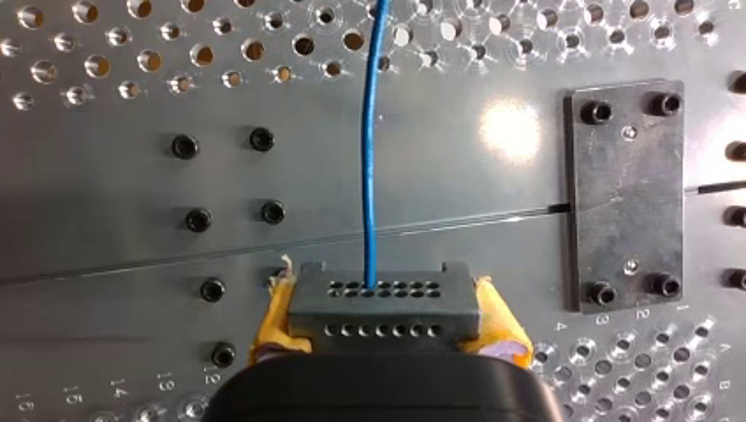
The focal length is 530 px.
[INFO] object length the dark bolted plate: 100 millimeters.
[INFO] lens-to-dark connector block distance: 114 millimeters.
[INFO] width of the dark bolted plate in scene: 51 millimeters.
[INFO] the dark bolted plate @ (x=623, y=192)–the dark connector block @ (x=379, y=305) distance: 163 millimeters.
